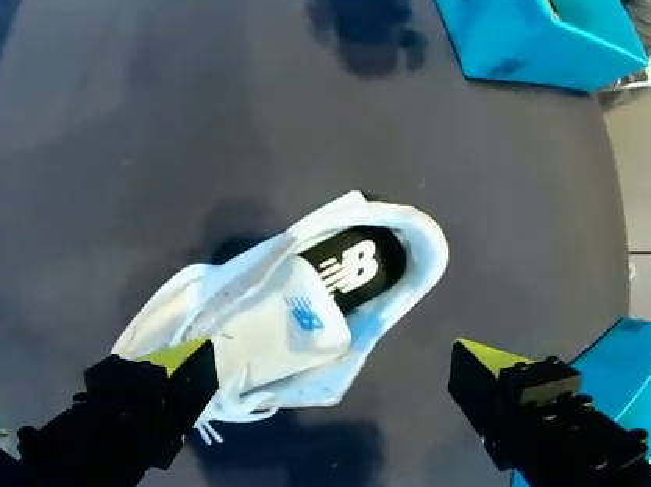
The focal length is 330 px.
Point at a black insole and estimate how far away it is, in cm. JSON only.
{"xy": [359, 263], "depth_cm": 20.6}
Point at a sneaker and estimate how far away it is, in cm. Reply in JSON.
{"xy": [297, 309], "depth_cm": 18.3}
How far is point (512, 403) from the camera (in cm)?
6.3
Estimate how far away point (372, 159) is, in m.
0.300
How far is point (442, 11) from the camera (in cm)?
32.8
